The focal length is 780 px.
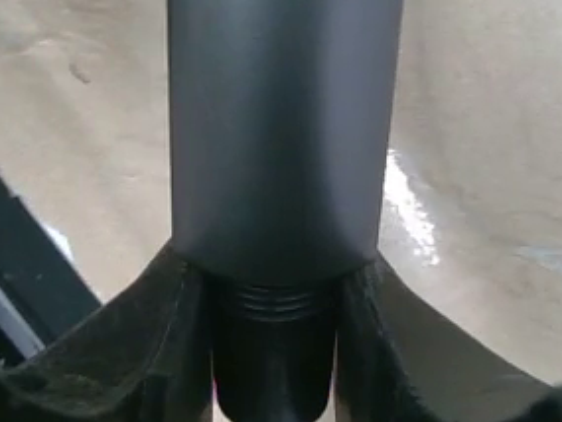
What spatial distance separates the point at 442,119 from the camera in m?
0.187

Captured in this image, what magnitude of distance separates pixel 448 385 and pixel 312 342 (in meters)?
0.043

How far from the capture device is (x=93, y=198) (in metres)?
0.215

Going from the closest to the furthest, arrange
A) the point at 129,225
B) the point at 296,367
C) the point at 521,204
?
the point at 296,367 → the point at 521,204 → the point at 129,225

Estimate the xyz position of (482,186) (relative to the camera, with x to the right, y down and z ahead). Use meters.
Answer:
(0.050, -0.006, 0.193)

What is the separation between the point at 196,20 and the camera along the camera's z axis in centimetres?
9.7

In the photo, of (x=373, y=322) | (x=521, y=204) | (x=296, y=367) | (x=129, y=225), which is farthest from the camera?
(x=129, y=225)

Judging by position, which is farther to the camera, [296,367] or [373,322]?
[296,367]

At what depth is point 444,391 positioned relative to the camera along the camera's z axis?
7.4 centimetres

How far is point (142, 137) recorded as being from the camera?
20.4cm

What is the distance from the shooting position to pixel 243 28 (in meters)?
0.094

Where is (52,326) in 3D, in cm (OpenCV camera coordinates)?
(-6.9, 3.5, 23.9)

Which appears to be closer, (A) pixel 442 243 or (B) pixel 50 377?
(B) pixel 50 377

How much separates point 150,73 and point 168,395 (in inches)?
5.13

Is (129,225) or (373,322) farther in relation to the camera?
(129,225)

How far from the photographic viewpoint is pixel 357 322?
9.9cm

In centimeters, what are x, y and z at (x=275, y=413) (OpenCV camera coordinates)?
(-0.1, 3.1, 12.2)

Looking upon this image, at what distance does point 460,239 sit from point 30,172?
0.118 metres

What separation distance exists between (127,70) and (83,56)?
0.039 ft

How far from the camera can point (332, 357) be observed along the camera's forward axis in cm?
12.5

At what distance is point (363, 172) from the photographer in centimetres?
10.9

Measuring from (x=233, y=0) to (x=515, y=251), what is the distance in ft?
0.425

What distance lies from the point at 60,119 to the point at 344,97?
126 millimetres
